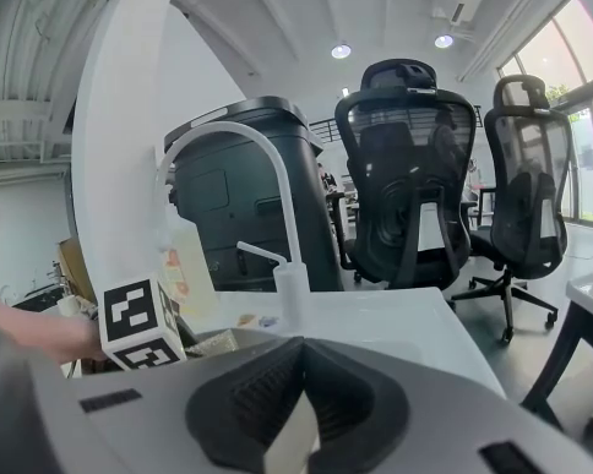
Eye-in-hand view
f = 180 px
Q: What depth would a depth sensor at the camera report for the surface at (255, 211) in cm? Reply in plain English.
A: I'd say 55.4 cm.
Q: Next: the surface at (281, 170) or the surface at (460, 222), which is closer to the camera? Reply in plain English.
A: The nearer one is the surface at (281, 170).
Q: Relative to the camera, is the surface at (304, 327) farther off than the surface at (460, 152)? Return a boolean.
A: false
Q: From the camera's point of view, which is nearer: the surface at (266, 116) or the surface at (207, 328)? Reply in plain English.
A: The surface at (207, 328) is nearer.
